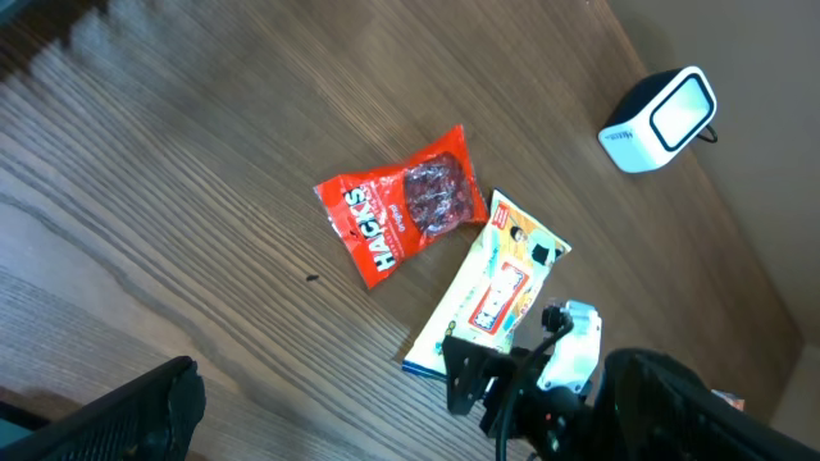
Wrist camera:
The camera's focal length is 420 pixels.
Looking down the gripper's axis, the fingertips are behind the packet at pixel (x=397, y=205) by 30.9 centimetres.
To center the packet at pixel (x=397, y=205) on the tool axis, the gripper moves 1.4 centimetres left and 8.5 centimetres down.
